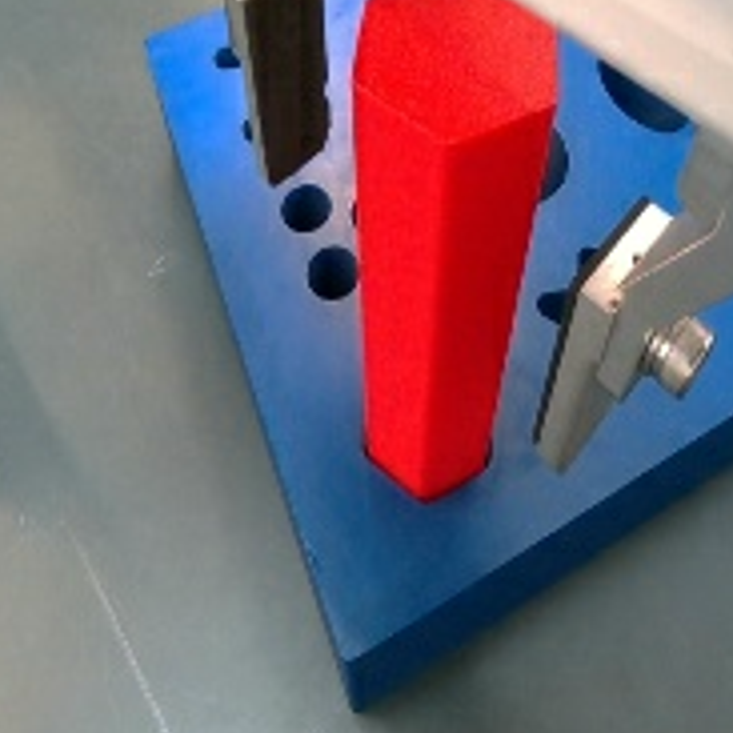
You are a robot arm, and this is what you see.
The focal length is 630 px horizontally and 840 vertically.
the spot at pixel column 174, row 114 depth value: 260 mm
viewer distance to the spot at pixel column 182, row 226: 303 mm
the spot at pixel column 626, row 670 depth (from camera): 208 mm
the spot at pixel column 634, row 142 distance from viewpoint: 248 mm
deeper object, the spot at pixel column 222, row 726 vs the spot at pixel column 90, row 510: the spot at pixel column 90, row 510
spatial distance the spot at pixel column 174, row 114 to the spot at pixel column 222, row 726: 179 mm
